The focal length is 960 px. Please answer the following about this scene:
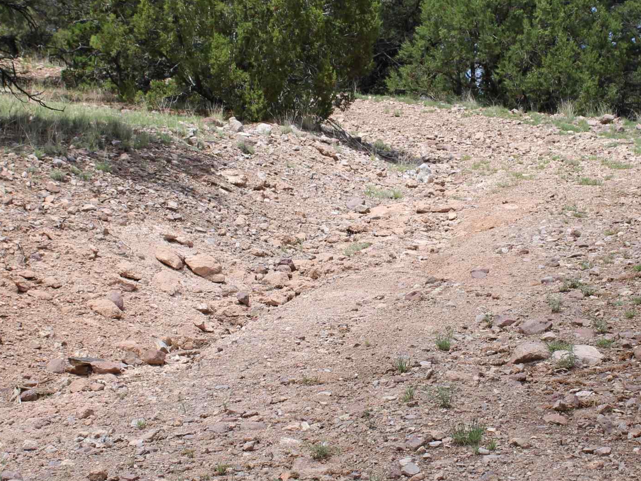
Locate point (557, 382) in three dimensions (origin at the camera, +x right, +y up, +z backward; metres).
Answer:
(1.45, -0.86, -5.78)

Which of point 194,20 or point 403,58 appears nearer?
point 194,20

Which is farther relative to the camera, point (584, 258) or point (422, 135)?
point (422, 135)

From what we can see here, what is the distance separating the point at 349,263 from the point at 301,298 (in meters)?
1.03

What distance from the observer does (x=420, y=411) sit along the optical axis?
5.61 metres

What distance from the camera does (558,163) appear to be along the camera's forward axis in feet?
41.5

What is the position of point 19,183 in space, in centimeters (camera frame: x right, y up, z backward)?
(-267, 50, -886)

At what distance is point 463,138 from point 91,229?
8.29 metres

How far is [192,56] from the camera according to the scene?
14347mm

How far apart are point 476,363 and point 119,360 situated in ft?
8.28

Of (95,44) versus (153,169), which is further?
(95,44)

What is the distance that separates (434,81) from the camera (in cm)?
2255

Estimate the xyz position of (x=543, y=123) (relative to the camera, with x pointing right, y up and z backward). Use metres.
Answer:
(3.84, 2.01, -16.32)

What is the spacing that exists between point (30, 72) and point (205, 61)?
640cm

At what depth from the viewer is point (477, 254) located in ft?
28.2

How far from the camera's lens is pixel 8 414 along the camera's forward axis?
240 inches

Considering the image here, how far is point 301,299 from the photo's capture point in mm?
8270

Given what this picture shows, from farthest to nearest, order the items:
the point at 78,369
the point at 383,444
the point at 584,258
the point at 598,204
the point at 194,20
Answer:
the point at 194,20 → the point at 598,204 → the point at 584,258 → the point at 78,369 → the point at 383,444

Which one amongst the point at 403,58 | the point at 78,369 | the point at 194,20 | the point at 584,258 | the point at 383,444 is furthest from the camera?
the point at 403,58

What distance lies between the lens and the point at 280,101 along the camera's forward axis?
46.7 ft

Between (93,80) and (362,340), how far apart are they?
35.3 ft

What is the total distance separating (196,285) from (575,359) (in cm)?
356

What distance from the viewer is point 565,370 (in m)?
5.93
